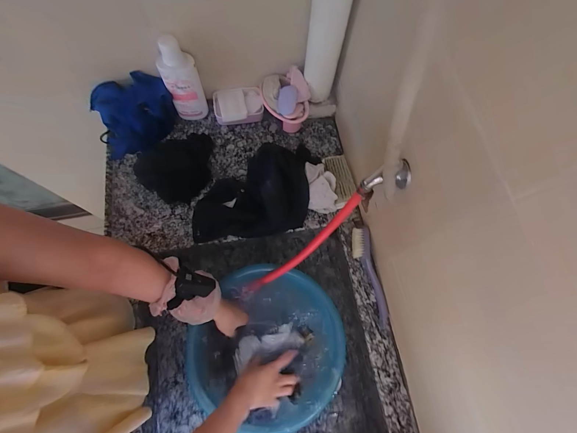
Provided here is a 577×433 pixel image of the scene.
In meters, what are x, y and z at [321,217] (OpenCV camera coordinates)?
(0.081, 0.002, 0.687)

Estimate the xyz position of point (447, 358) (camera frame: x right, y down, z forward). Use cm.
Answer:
(33.0, 29.3, 58.2)

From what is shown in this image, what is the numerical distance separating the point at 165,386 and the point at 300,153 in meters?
0.69

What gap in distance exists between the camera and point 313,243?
0.61 meters

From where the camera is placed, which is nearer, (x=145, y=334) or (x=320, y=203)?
(x=145, y=334)

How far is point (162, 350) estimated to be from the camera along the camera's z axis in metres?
0.73

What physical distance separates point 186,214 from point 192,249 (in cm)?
17.2

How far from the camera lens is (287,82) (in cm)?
70.7

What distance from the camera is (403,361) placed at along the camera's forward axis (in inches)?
23.64

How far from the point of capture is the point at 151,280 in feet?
1.50

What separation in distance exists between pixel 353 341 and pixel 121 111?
0.81 meters

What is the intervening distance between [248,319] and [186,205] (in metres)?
0.31

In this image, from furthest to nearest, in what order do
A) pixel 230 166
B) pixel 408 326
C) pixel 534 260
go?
pixel 230 166 → pixel 408 326 → pixel 534 260

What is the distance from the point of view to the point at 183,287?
1.538 feet

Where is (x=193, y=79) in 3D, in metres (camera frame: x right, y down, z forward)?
(-0.209, -0.301, 0.618)

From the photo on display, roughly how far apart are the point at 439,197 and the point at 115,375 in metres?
0.64

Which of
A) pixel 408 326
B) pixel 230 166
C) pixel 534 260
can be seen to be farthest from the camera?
pixel 230 166

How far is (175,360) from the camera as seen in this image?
73.1 centimetres

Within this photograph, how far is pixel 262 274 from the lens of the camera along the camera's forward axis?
0.68 meters

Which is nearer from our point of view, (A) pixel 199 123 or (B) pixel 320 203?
(B) pixel 320 203

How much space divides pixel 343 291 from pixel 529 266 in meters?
0.41

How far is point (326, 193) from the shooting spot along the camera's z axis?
64.7 centimetres

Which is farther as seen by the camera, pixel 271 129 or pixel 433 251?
pixel 271 129
